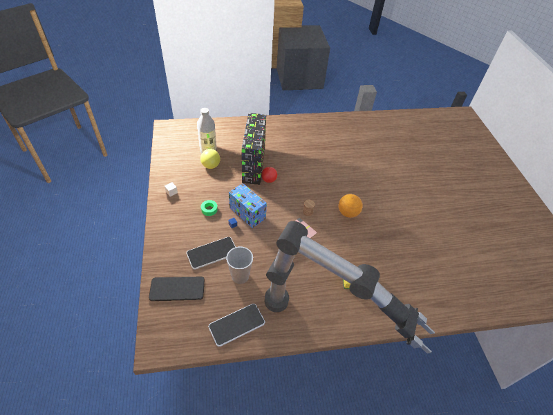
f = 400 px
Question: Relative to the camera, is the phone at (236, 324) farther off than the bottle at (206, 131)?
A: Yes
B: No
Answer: B: No

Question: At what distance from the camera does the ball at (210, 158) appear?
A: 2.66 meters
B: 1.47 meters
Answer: B: 1.47 meters

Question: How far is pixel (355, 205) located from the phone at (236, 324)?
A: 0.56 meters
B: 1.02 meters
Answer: A: 0.56 meters

